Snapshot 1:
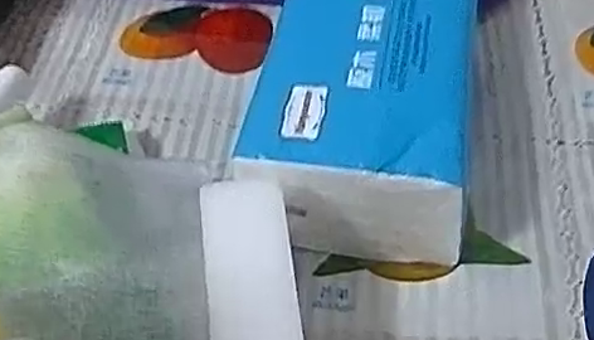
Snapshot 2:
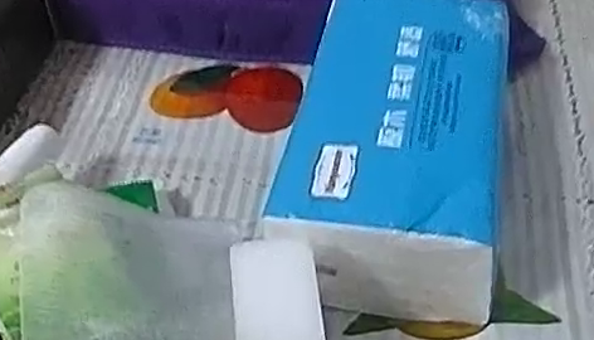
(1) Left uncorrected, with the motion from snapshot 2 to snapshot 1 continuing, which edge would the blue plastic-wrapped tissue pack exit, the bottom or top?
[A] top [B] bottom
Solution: [A]
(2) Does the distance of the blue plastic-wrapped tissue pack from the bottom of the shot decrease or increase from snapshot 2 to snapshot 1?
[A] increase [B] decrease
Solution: [A]
